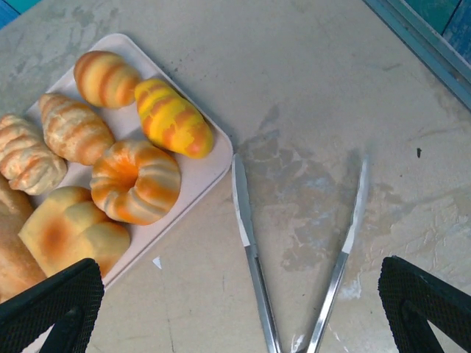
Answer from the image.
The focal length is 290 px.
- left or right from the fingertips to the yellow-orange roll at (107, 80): left
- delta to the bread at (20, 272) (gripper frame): 8.9 inches left, then 6.1 inches down, then 5.6 inches forward
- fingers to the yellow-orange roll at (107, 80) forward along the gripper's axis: 10.7 inches
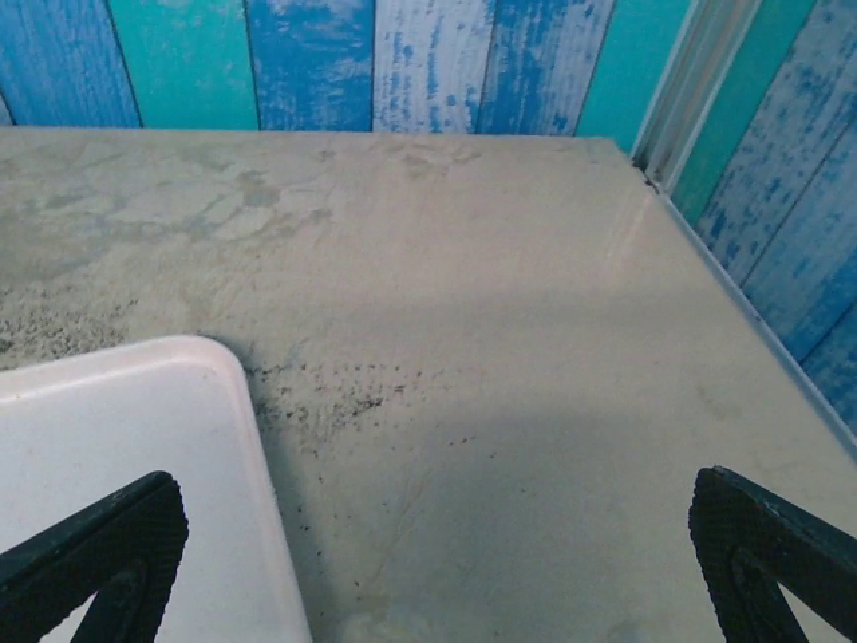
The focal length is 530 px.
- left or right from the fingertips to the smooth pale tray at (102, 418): left
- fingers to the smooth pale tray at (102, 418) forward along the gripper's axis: 4.5 inches
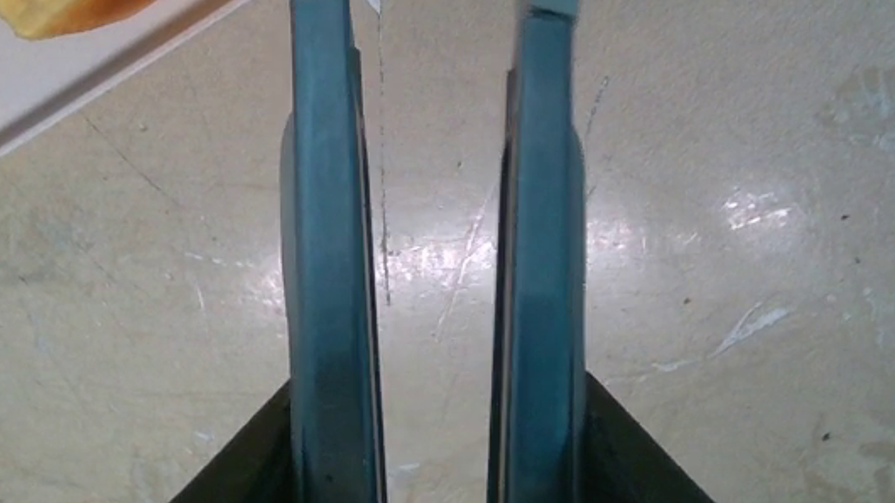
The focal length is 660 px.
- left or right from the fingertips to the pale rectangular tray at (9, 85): left
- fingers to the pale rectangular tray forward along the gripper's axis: 5.9 inches
